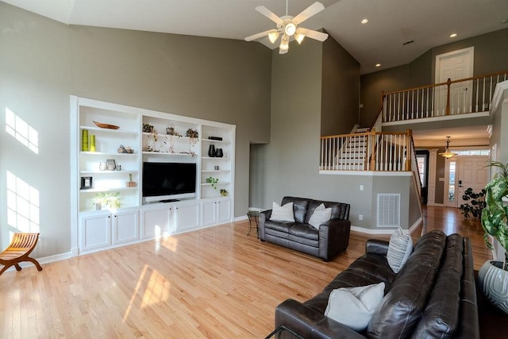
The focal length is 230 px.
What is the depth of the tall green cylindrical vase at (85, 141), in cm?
393.2
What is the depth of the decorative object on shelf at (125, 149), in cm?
441.8
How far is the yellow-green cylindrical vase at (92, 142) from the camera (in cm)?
402.7
